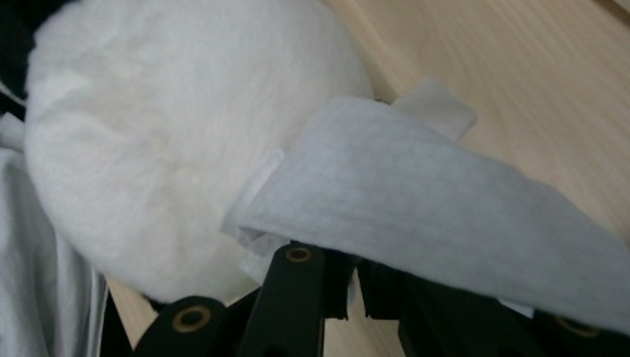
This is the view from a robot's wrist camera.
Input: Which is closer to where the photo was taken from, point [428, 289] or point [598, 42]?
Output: point [428, 289]
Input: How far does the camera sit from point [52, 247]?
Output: about 28.3 centimeters
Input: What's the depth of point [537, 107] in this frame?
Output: about 17.2 centimeters
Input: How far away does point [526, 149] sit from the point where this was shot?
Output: about 17.0 centimeters
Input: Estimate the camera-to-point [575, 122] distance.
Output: about 16.7 centimeters
